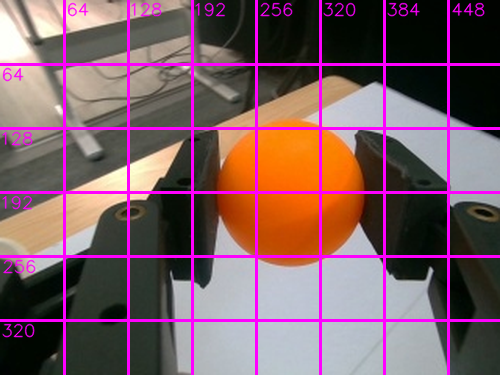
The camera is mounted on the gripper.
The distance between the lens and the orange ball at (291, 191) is 9.2 centimetres.
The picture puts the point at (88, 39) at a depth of 163.3 centimetres.
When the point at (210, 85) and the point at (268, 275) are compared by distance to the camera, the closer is the point at (268, 275).
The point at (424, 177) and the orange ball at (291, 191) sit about 3.3 centimetres from each other.
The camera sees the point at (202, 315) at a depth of 32.4 centimetres.
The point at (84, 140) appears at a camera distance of 162.9 centimetres.
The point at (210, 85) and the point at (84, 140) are 80.5 centimetres apart.
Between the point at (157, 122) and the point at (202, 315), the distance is 162.7 centimetres.
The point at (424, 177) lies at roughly 8.1 centimetres from the camera.
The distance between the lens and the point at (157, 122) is 181.8 centimetres.
